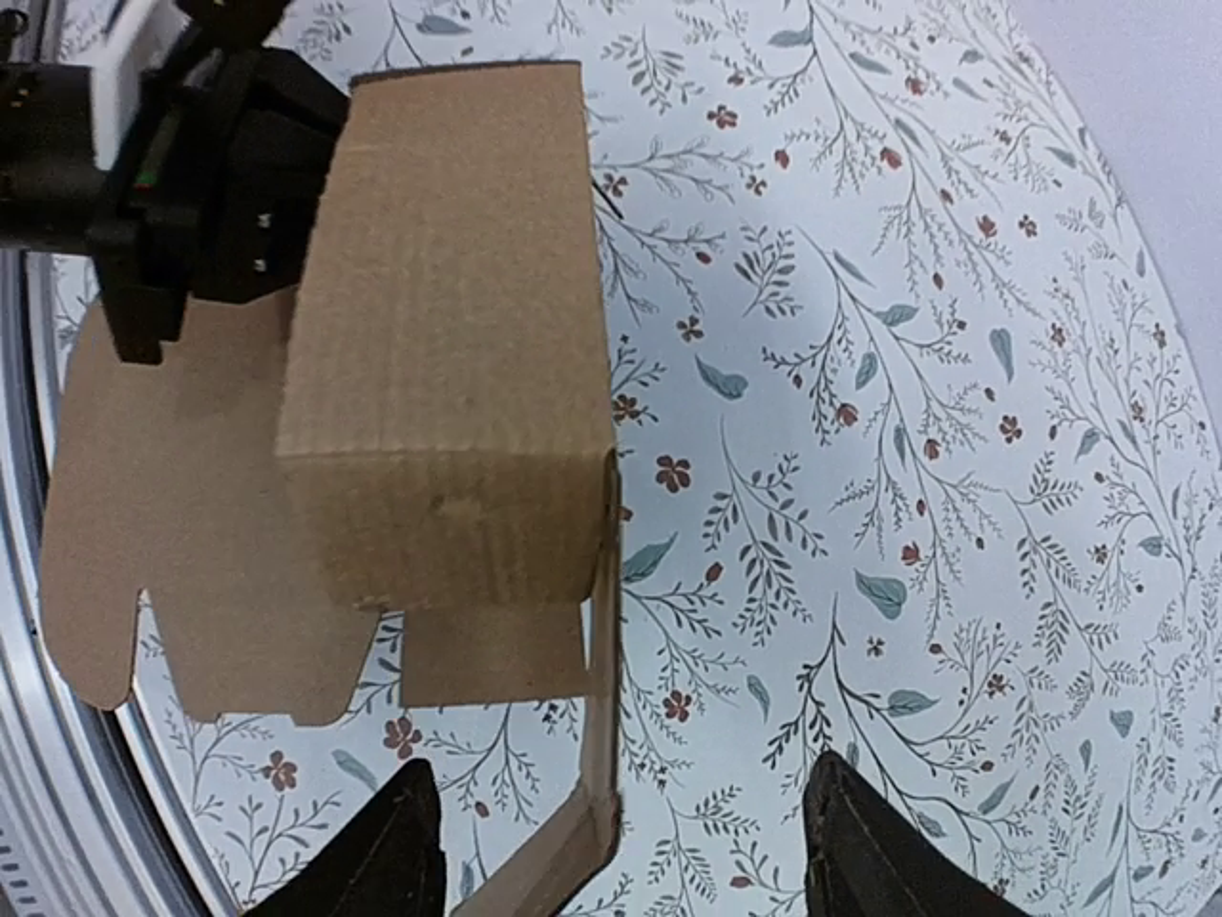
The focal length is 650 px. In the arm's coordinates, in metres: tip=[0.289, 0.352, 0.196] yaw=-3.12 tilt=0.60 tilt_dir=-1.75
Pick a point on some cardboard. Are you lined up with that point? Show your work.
Cardboard: pixel (409, 449)
Going straight down, the gripper lands at: (622, 791)
Error right in the picture ≈ -0.033 m
Error up in the picture ≈ 0.055 m
Picture right, in the arm's axes = (cos(yaw), sin(yaw)) = (cos(-3.12), sin(-3.12)) = (-1.000, -0.022)
Picture up, in the arm's axes = (-sin(yaw), cos(yaw)) = (0.022, -1.000)
Move = error right * picture right + error up * picture up = -0.033 * (-1.000, -0.022) + 0.055 * (0.022, -1.000) = (0.034, -0.054) m
Goal = tip + move = (0.289, 0.352) + (0.034, -0.054) = (0.323, 0.298) m
Distance to move = sqrt(0.034^2 + (-0.054)^2) = 0.064 m
Lined up (within 0.02 m)? 0.064 >= 0.02, so no
